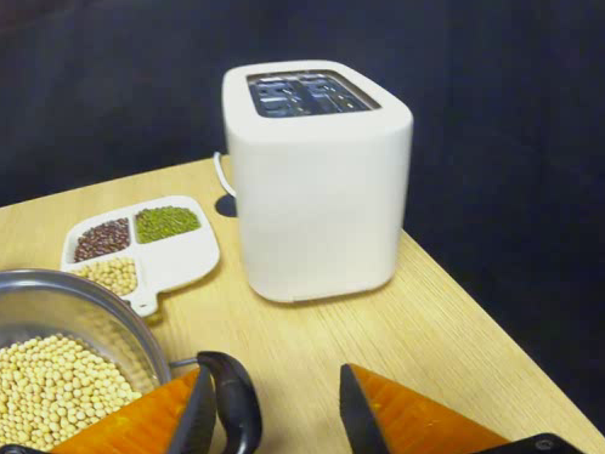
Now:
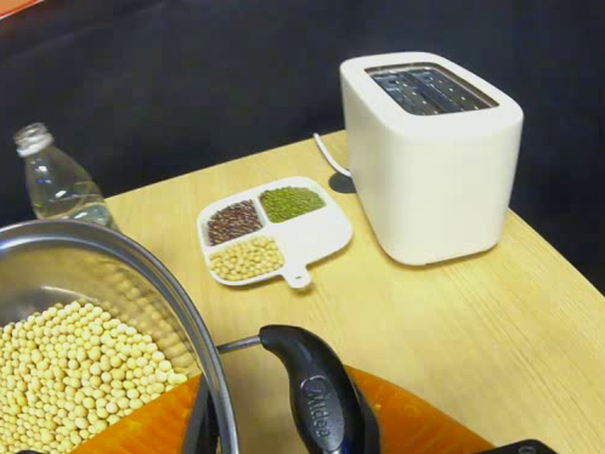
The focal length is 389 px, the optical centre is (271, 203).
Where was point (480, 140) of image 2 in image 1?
[357, 147]
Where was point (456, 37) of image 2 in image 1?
[383, 52]
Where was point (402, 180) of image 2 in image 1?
[264, 194]
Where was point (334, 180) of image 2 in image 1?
[221, 202]
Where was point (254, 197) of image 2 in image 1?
[131, 215]
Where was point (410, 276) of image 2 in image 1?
[276, 315]
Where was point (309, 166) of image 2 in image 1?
[199, 186]
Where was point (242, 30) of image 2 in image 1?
[150, 38]
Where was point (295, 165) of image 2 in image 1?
[186, 184]
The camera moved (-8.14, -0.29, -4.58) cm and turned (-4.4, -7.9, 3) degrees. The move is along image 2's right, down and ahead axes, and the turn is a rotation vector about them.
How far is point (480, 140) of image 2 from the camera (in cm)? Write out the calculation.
Same point in image 1: (357, 147)
Lens distortion: too large to triangulate
Depth: about 26.6 cm
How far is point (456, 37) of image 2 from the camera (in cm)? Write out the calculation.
Same point in image 1: (383, 52)
Lens distortion: too large to triangulate
Depth: about 60.9 cm
